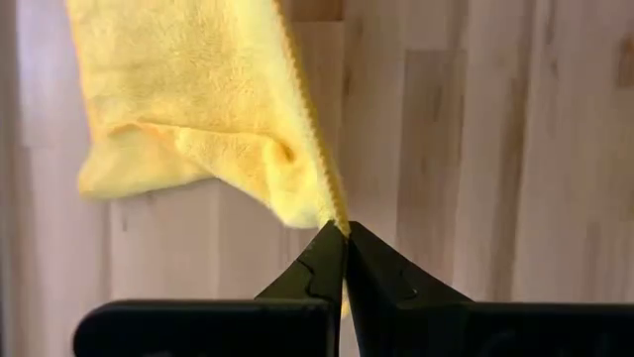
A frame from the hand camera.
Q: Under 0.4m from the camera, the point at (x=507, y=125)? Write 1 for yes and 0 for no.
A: 1
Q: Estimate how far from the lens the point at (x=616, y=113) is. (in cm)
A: Depth: 22cm.
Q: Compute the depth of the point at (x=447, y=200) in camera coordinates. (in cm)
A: Close to 23cm.
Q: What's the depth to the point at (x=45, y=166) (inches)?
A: Maybe 10in.
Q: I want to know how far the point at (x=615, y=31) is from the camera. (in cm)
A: 21cm or so.
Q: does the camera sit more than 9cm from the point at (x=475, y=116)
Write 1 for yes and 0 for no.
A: 1
